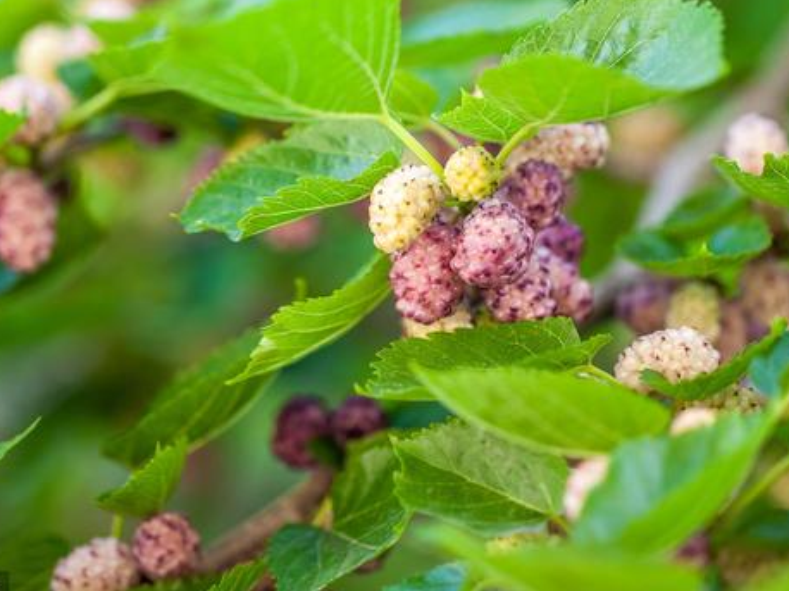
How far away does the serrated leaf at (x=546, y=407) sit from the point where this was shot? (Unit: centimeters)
Approximately 30 centimeters.

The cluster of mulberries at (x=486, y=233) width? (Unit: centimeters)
4 centimeters wide.

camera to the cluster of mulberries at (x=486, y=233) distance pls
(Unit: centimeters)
Somewhere near 33 centimeters.

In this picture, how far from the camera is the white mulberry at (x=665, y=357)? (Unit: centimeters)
Its depth is about 33 centimeters.

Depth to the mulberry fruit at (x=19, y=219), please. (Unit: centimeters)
About 41 centimeters from the camera.

